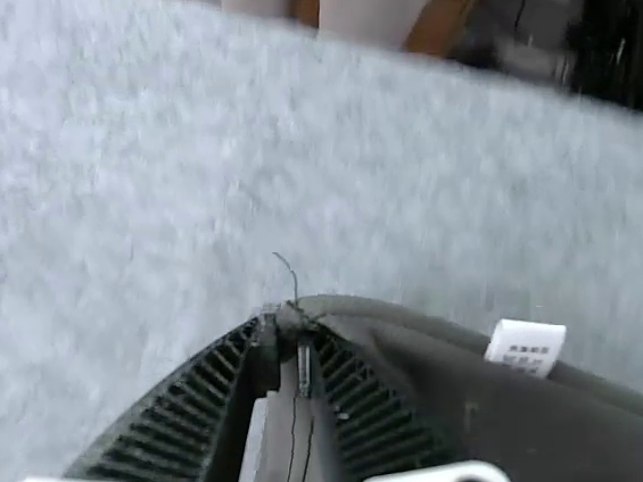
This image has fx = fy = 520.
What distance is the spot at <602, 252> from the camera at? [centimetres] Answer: 27.5 cm, roughly.
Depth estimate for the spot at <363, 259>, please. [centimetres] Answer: Depth: 27.1 cm.
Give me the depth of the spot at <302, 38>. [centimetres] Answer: The depth is 30.6 cm.
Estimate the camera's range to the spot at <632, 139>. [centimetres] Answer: It's about 29.5 cm away.
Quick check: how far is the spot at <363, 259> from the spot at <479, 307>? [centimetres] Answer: Around 6.3 cm.
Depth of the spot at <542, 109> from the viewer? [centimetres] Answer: Its depth is about 29.8 cm.
